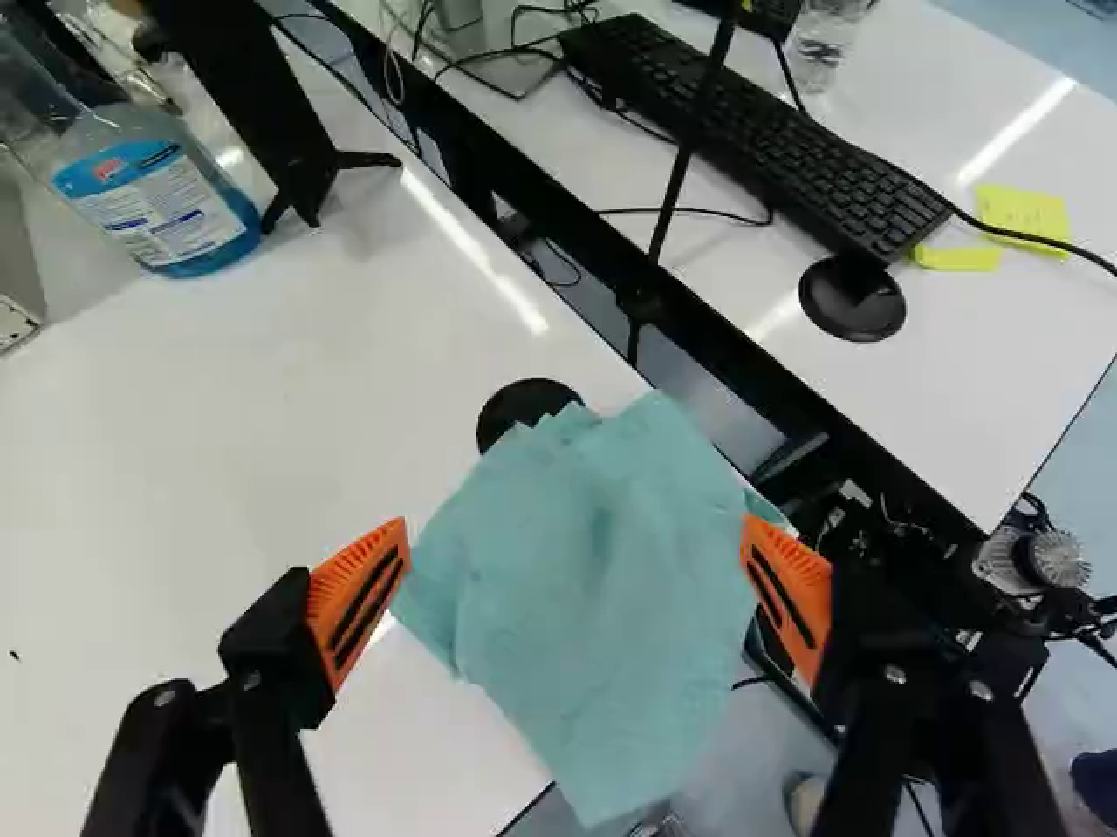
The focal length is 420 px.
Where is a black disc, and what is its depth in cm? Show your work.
Position in the image: (526, 410)
Opposite edges: (476, 428), (564, 385)
Span in the image = √((564 − 476)² + (428 − 385)²) = 98 px
Physical span ≈ 7.8 cm
Depth = focal length × physical span ÷ span in the image = 420 × 7.8 ÷ 98 = 33.4 cm
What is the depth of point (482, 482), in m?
0.298
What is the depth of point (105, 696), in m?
0.265
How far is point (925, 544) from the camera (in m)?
0.775
